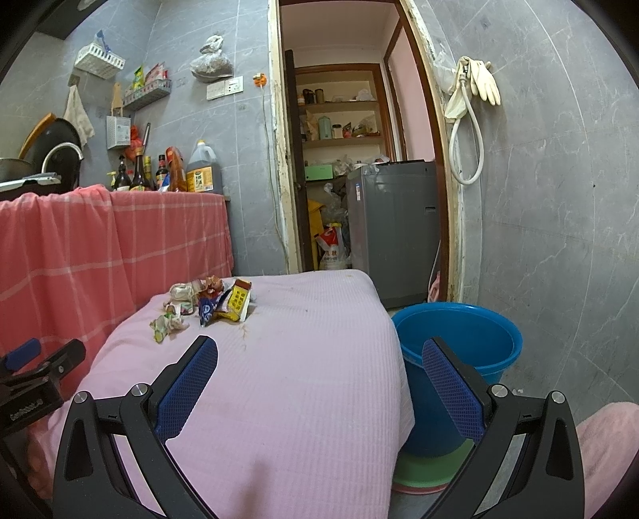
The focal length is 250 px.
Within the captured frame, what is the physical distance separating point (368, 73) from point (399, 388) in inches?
101.63

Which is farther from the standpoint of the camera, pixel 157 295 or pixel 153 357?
pixel 157 295

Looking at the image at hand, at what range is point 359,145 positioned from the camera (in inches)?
80.99

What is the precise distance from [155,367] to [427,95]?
1.333 meters

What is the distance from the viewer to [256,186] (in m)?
0.905

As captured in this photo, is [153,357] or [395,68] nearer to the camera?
[153,357]

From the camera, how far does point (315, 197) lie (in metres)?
1.922

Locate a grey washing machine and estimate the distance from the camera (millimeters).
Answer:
(395, 228), 1286 millimeters

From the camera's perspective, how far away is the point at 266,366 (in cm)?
22.7

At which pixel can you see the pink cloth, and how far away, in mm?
(280,379), 208 mm

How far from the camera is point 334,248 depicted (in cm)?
185.1

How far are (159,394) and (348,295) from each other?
33.8 centimetres

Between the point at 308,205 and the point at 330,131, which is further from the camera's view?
the point at 330,131

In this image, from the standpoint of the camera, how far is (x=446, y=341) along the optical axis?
0.503 metres

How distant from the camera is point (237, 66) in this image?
768 millimetres

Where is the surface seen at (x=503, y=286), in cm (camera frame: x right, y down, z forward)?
(73.3, 7.9, 75.9)

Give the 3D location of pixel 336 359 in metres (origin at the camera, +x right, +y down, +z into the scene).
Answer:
(0.020, 0.093, 0.234)

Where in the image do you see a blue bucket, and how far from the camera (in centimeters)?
[467, 335], 46.8 centimeters

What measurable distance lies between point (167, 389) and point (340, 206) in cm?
188.7

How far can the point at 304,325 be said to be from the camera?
29.7cm
